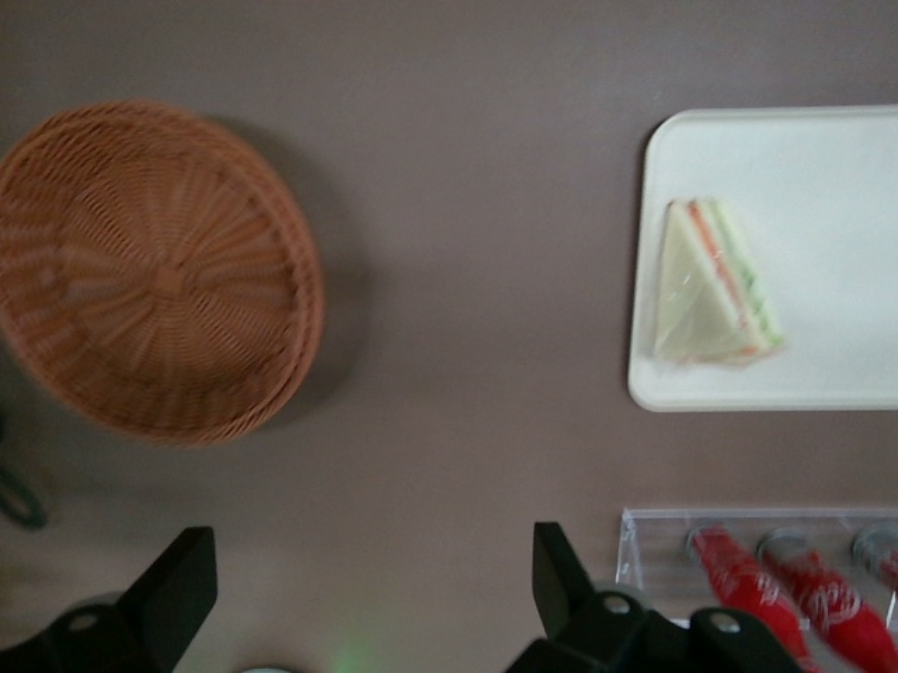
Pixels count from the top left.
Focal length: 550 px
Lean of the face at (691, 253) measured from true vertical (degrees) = 89 deg
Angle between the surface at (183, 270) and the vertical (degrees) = 87 deg
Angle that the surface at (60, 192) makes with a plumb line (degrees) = 40 deg
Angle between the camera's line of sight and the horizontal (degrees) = 74 deg
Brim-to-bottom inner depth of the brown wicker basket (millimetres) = 49 mm
